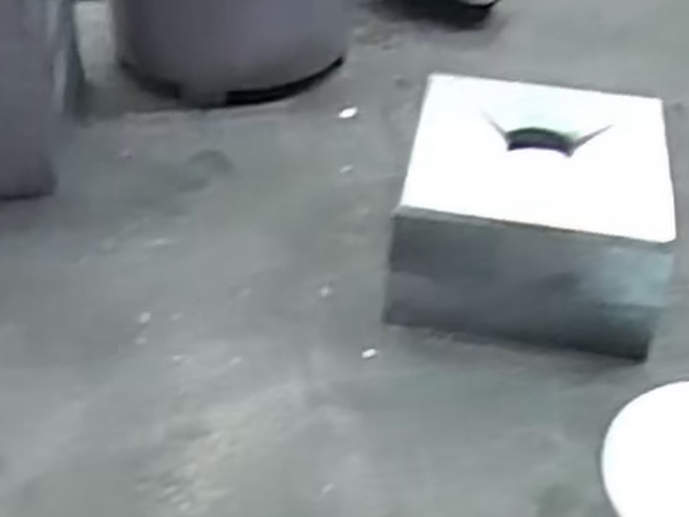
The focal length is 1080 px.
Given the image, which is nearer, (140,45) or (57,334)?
(57,334)

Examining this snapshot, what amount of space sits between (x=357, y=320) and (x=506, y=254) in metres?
0.082

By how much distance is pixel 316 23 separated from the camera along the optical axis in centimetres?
68.6

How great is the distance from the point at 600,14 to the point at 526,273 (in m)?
0.379

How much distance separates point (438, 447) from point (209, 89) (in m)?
0.311

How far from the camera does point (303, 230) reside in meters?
0.593

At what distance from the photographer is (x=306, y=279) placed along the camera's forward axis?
1.841ft

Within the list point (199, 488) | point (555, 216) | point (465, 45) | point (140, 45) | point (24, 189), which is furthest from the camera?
point (465, 45)

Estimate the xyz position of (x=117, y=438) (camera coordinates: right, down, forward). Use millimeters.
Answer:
(-99, 79, 470)

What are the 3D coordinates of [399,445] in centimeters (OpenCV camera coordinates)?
(2.4, 8.2, 47.4)

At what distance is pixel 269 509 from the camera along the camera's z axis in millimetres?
444

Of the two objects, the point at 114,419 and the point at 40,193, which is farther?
the point at 40,193

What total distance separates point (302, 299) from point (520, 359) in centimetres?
11.4

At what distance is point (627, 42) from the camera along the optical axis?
80.2 centimetres

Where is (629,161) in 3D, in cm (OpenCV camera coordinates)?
(14.0, -4.8, 53.4)

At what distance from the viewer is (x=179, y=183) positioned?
61.9 centimetres

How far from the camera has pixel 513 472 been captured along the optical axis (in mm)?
467

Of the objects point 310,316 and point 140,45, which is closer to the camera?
point 310,316

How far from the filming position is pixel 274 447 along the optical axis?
472mm

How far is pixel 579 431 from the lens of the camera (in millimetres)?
487

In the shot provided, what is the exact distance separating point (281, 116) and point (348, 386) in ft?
0.784

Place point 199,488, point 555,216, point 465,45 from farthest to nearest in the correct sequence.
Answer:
1. point 465,45
2. point 555,216
3. point 199,488

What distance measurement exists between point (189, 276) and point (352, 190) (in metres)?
0.115
